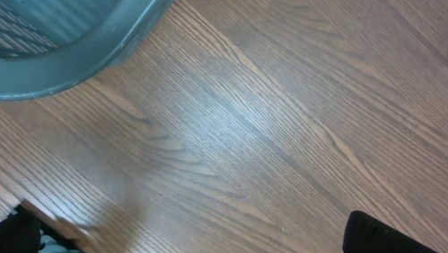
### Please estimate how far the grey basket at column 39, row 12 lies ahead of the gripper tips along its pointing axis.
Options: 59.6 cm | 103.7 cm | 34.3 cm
34.3 cm

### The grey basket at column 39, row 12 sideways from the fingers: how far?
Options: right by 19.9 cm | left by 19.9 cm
left by 19.9 cm

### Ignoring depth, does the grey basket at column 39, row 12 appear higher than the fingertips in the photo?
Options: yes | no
yes

